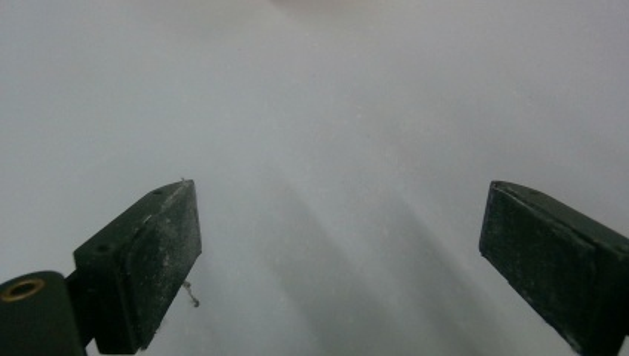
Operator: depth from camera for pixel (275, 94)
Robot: about 0.153 meters
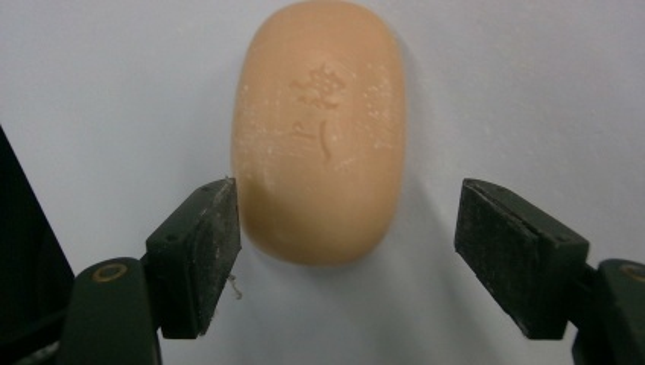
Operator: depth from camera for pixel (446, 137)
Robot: about 0.121 meters
